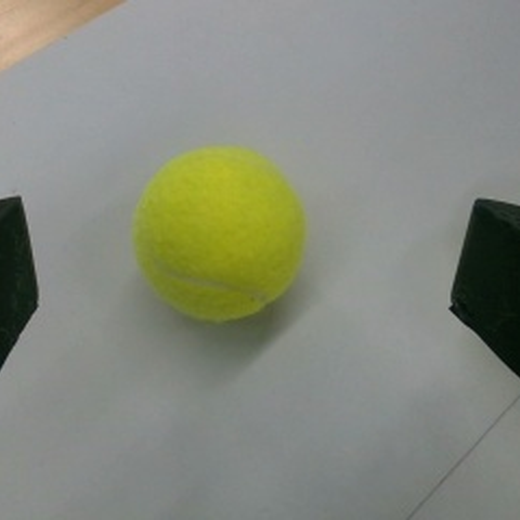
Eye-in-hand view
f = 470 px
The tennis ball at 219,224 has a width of 6.2cm.
